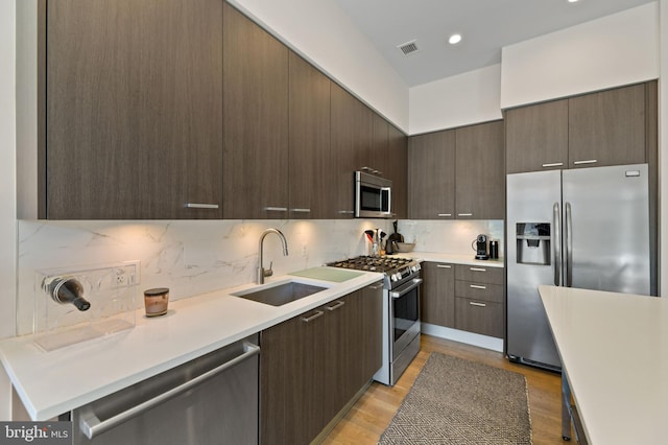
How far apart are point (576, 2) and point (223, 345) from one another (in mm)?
3561

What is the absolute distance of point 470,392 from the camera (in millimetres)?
2326

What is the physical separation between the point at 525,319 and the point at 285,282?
7.66ft

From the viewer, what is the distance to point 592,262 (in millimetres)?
2414

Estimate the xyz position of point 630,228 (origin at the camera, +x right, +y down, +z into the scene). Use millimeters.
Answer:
(2408, 47, 2293)

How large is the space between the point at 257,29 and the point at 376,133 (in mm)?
1646

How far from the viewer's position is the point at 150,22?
1157 mm

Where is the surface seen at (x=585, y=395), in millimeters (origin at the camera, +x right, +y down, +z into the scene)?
(680, 468, 766)

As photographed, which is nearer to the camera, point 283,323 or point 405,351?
point 283,323

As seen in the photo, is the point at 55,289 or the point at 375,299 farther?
the point at 375,299

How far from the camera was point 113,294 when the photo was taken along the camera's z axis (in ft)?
4.17

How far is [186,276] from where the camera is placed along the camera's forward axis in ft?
5.37

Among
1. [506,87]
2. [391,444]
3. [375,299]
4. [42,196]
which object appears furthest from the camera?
[506,87]

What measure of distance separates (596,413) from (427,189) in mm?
3185

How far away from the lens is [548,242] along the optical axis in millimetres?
2648

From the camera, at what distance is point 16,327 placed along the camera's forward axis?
3.51ft

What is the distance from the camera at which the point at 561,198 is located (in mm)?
2547

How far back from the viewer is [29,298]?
110 centimetres

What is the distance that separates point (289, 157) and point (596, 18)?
304 centimetres

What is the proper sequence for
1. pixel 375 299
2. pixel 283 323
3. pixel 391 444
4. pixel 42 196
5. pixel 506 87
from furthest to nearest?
pixel 506 87
pixel 375 299
pixel 391 444
pixel 283 323
pixel 42 196

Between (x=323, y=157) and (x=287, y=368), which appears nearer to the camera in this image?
(x=287, y=368)

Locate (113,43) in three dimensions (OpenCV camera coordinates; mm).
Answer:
(-819, -664, 1050)

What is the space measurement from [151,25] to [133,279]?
1.10 m
